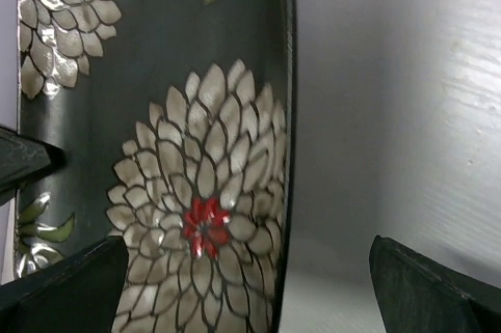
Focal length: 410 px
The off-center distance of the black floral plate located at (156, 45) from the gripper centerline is 0.043 metres to the left.
